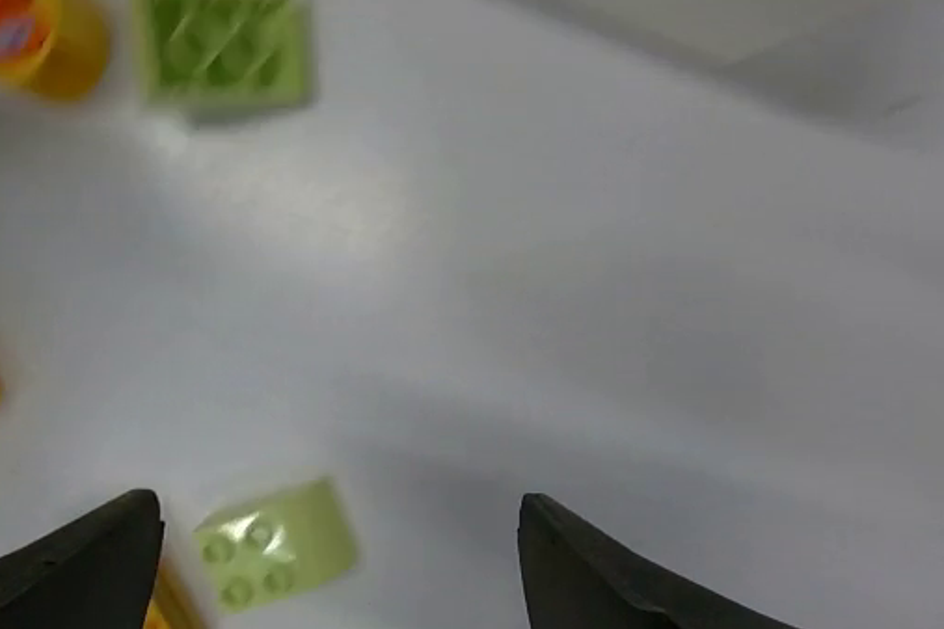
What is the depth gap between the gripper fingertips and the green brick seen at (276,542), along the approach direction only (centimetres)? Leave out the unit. 4.7
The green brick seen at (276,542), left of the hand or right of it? left
